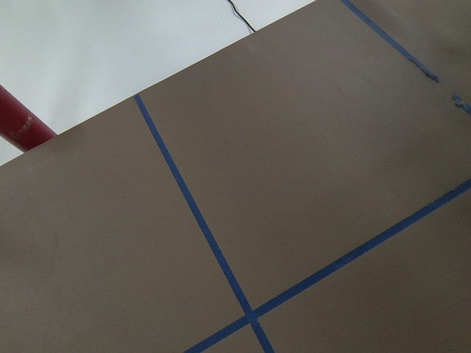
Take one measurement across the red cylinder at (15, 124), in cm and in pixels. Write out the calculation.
Actual size ≈ 5.9 cm
Opposite edges: (4, 137), (28, 110)
Apparent size = √((28 − 4)² + (137 − 110)²) = 36 px
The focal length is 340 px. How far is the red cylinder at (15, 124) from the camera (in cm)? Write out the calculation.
Depth = focal length × actual size / apparent size = 340 × 5.9 / 36 = 55.7 cm
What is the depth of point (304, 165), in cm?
48.0
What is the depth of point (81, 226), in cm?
49.1
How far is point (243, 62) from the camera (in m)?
0.575
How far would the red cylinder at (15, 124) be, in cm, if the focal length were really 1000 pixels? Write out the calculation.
Depth = focal length × actual size / apparent size = 1000 × 5.9 / 36 = 163.9 cm
